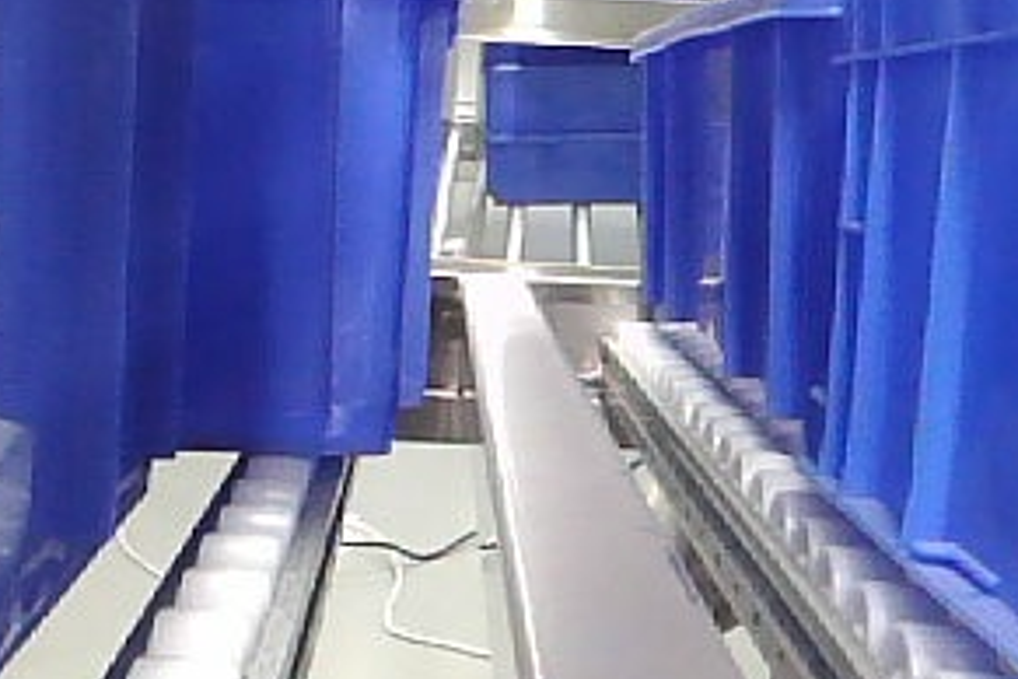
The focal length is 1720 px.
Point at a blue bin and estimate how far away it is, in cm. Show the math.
Pixel: (320, 134)
Edge pixels: (203, 189), (433, 211)
Span in the image = √((433 − 203)² + (211 − 189)²) = 231 px
True span ≈ 7.5 cm
Depth = focal length × true span / span in the image = 1720 × 7.5 / 231 = 55.8 cm
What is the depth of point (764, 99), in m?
0.623
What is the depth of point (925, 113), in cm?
44.1
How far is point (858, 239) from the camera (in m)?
0.489
